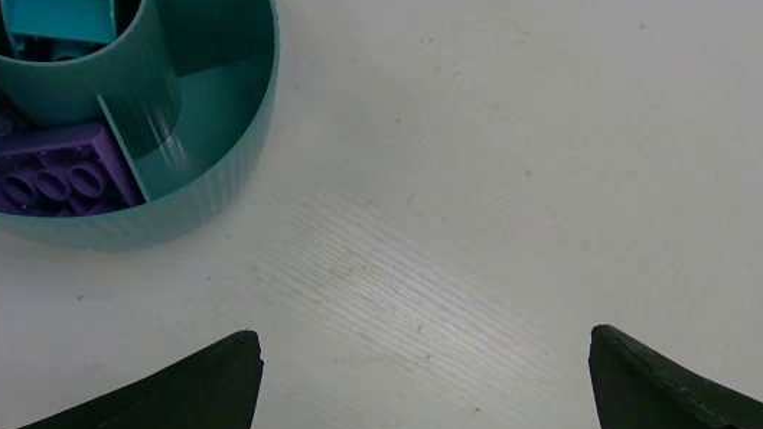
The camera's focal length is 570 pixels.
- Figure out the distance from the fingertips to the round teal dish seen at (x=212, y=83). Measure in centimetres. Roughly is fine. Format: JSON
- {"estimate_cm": 21}
